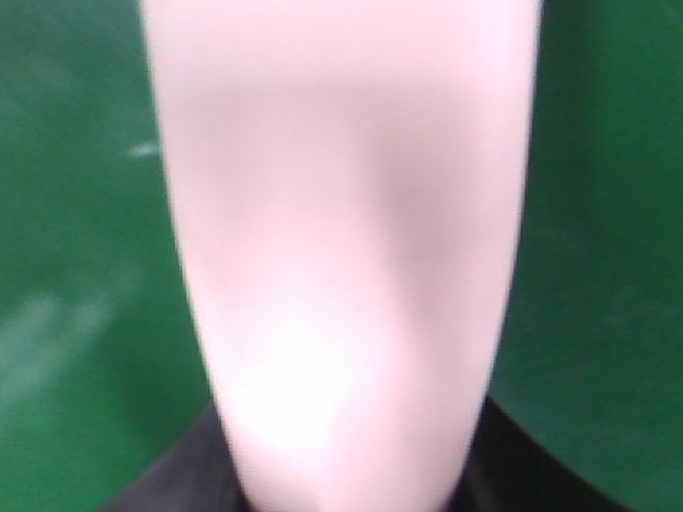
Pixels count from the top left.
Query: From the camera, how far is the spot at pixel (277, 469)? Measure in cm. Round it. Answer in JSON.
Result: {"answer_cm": 9}
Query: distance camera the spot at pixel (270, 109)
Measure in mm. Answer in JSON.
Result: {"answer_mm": 76}
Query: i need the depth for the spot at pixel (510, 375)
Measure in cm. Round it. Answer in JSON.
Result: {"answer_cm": 16}
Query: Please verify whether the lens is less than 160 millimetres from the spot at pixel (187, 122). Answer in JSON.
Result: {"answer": true}
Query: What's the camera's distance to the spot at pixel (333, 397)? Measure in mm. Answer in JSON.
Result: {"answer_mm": 114}
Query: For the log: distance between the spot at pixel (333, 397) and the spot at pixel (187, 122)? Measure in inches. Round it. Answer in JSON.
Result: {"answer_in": 2}
